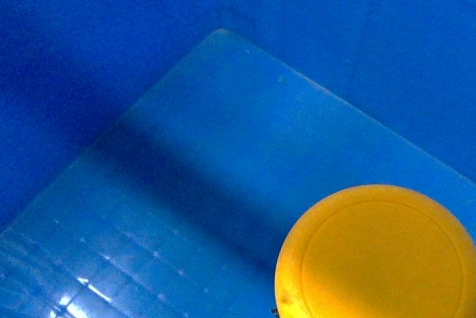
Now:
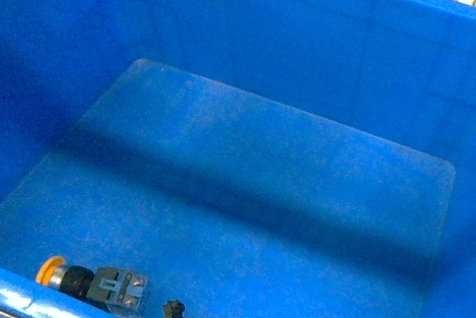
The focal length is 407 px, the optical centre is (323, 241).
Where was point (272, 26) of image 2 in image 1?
[437, 46]
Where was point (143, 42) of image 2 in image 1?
[230, 9]
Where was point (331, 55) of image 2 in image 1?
out of view
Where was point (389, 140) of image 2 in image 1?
out of view
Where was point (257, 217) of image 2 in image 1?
hidden
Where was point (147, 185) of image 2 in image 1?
[205, 230]
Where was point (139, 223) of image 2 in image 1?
[187, 287]
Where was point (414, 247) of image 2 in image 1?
out of view
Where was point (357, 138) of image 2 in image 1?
out of view
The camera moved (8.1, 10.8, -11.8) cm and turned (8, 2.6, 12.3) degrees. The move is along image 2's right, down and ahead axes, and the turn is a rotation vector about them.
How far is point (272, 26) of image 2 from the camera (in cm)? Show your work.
In image 1: (437, 46)
Lens distortion: small
Corrected for the turn = (437, 46) rotated by (-8, -2.6, -12.3) degrees = (376, 97)
Disparity in x = 376 - 272 = 104 px
Pixels from centre = 376 - 323 = 53 px
Depth = (focal length * move right - pixels from centre * move ahead) / disparity = (407 * 8.1 - 53 * (-11.8)) / 104 = (3296.7 - (-625.4)) / 104 = 3922.1 / 104 = 37.7 cm
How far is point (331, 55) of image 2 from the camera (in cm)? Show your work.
In image 1: out of view, so can't triangulate
Depth by eye: about 37.8 cm
